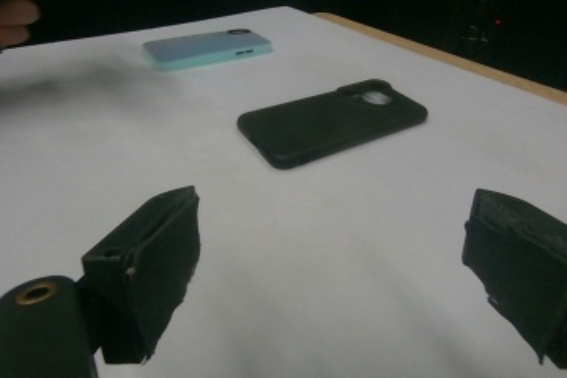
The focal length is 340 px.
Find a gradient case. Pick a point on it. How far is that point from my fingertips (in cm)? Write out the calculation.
Where the fingertips would meet: at (324, 208), depth ≈ 11.2 cm
Gradient case: at (203, 48), depth ≈ 41.1 cm
Ahead = object depth - fingertip depth = 41.1 - 11.2 = 29.9 cm
Right of the fingertips ≈ -12.1 cm
Down from the fingertips ≈ -17.6 cm
Total distance = √(ahead² + right² + down²) = √(29.9² + (-12.1)² + (-17.6)²) = 36.7 cm
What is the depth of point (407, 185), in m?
0.246
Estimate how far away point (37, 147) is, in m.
0.265
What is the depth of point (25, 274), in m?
0.179
